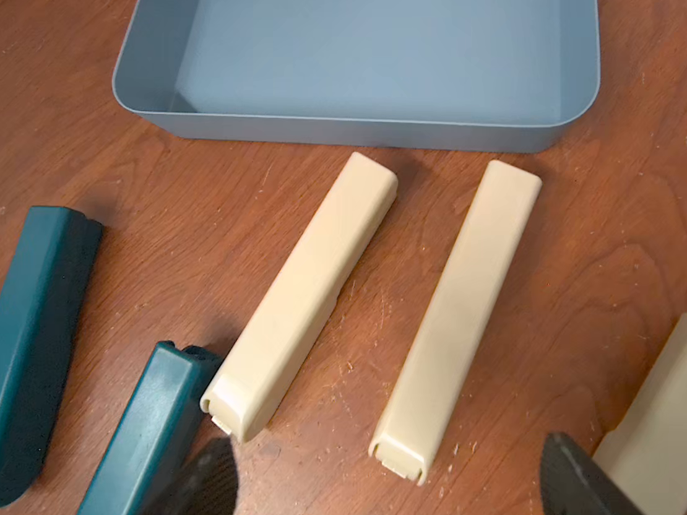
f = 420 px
- fingertip move to the blue tray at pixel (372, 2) (L/R, U/D, F/B) (centimeters): 2.0 left, 8.9 up and 25.4 forward
